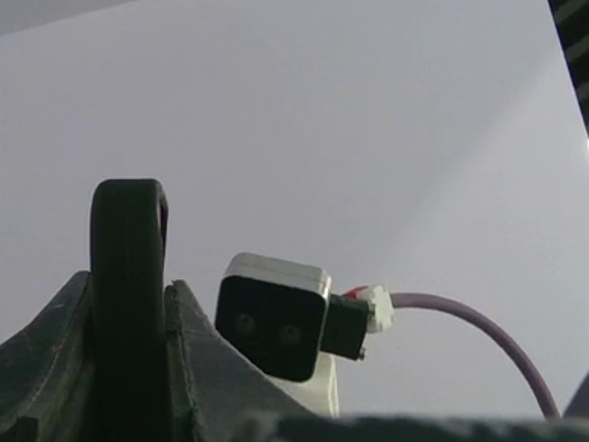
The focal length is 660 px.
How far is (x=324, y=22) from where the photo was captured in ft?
2.973

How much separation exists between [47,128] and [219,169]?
0.228 metres

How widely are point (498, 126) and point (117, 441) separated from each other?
0.892 metres

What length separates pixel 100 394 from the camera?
0.101 meters

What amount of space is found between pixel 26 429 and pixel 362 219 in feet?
2.671

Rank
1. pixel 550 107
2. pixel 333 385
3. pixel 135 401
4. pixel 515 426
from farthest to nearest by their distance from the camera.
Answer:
pixel 550 107 → pixel 333 385 → pixel 135 401 → pixel 515 426

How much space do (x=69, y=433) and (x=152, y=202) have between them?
43mm

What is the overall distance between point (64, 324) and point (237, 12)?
837 millimetres

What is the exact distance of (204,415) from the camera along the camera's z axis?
7.3 cm

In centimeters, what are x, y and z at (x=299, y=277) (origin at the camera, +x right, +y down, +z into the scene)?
(0.1, 2.2, 26.2)

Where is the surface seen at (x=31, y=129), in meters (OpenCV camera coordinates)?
(-0.339, -0.118, 0.801)

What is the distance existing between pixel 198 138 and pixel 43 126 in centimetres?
20.2

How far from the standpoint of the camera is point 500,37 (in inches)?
37.41

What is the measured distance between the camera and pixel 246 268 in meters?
0.259

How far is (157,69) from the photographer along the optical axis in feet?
2.787

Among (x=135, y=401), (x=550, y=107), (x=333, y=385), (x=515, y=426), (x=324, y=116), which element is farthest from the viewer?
(x=550, y=107)

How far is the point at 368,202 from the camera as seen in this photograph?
87.5cm

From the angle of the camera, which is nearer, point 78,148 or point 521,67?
point 78,148

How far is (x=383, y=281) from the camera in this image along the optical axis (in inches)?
33.88

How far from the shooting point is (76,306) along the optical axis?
0.112 m

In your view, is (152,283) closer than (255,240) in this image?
Yes

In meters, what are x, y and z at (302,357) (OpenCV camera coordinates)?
(0.002, 0.053, 0.262)

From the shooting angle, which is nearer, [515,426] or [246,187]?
[515,426]
